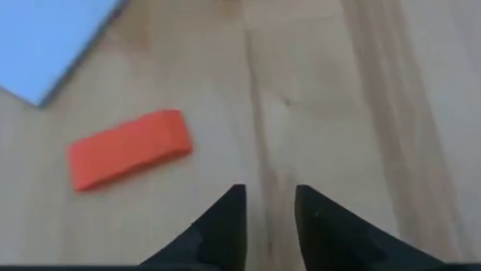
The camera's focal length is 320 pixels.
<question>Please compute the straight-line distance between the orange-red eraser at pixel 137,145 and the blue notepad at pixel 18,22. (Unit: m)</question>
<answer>From the orange-red eraser at pixel 137,145 to the blue notepad at pixel 18,22 it is 0.102 meters.</answer>
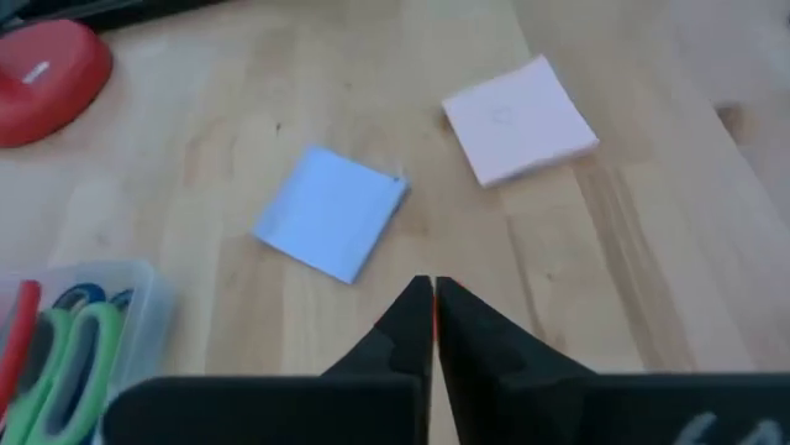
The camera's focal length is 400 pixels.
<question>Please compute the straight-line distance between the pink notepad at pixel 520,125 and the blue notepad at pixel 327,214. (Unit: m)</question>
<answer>From the pink notepad at pixel 520,125 to the blue notepad at pixel 327,214 it is 0.136 meters.</answer>
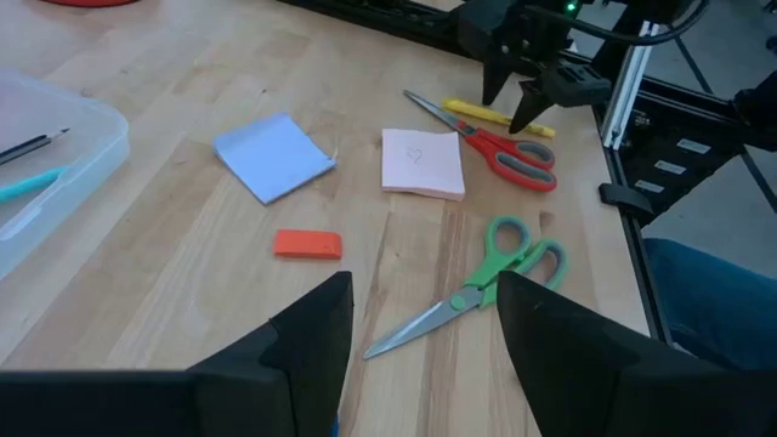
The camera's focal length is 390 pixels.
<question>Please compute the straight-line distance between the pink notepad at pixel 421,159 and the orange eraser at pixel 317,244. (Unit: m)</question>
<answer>From the pink notepad at pixel 421,159 to the orange eraser at pixel 317,244 it is 0.135 meters.</answer>
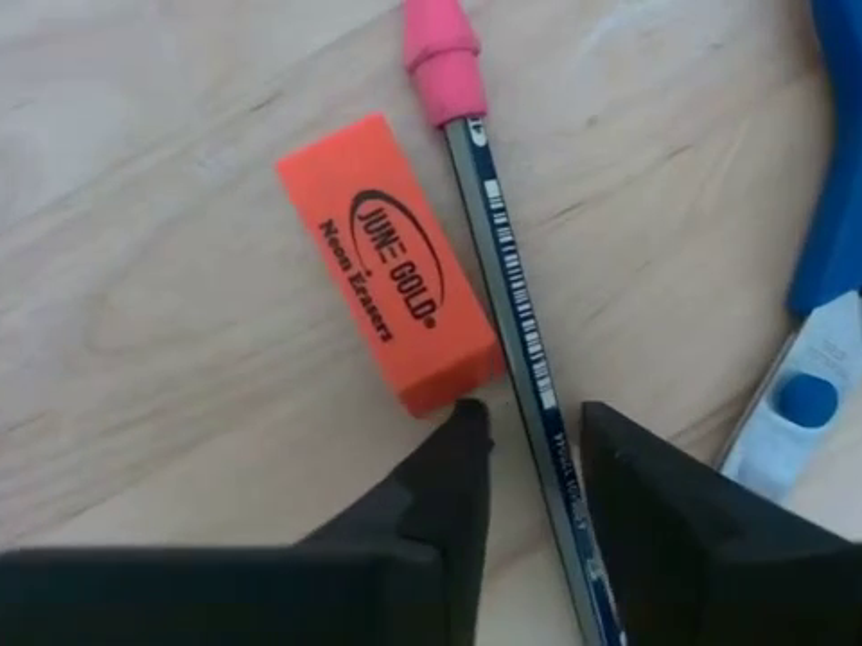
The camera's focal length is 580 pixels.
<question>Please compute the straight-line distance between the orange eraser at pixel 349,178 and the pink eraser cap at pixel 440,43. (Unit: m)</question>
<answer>From the orange eraser at pixel 349,178 to the pink eraser cap at pixel 440,43 it is 0.025 meters.</answer>
